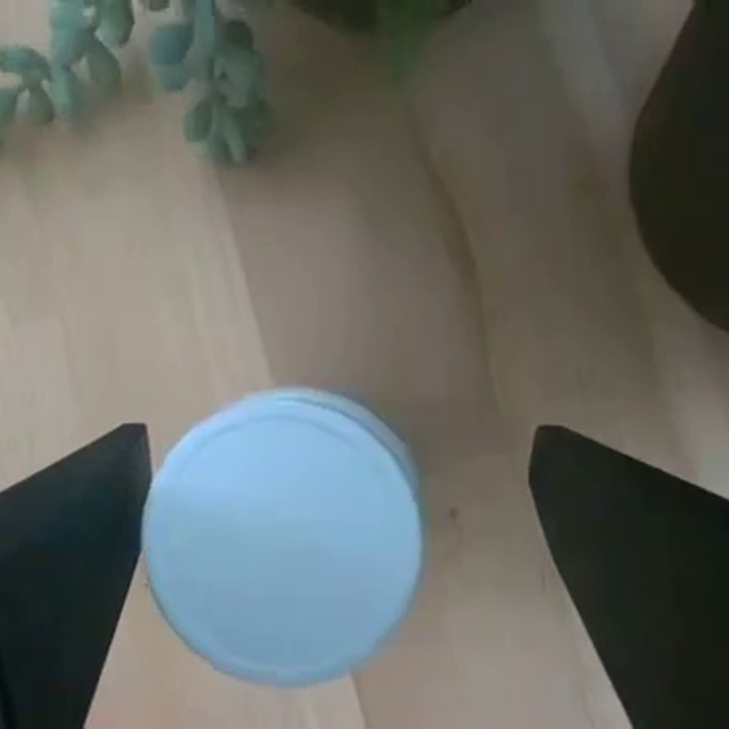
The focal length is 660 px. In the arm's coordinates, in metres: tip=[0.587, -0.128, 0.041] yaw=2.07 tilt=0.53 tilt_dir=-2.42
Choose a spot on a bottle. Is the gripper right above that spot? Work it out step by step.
Bottle: pixel (282, 531)
Going straight down, the gripper lands at: (340, 476)
Error right in the picture: about -0.004 m
Error up in the picture: about -0.006 m
Picture right, in the arm's axes = (cos(yaw), sin(yaw)) = (cos(2.07), sin(2.07)) = (-0.479, 0.878)
Picture up, in the arm's axes = (-sin(yaw), cos(yaw)) = (-0.878, -0.479)
Move = error right * picture right + error up * picture up = -0.004 * (-0.479, 0.878) + (-0.006) * (-0.878, -0.479) = (0.007, -0.001) m
Target = tip + move = (0.587, -0.128) + (0.007, -0.001) = (0.594, -0.129) m
Distance to move = sqrt(0.007^2 + (-0.001)^2) = 0.007 m
Lined up (within 0.02 m)? 0.007 < 0.02, so yes
